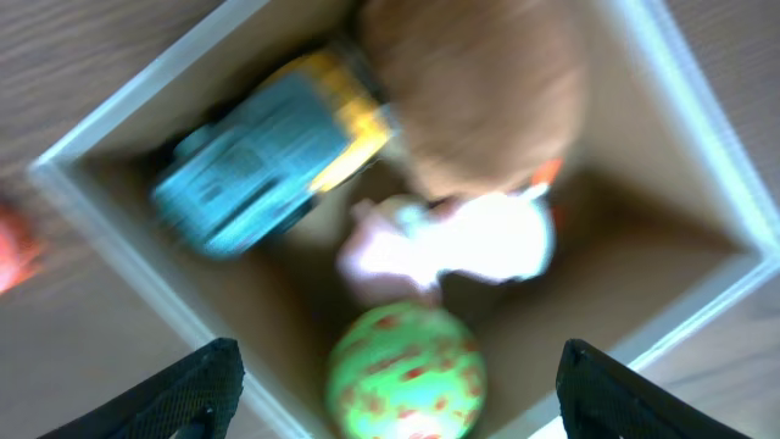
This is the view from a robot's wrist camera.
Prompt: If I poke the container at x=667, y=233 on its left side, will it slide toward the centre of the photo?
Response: no

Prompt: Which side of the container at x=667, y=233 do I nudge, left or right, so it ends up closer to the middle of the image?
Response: right

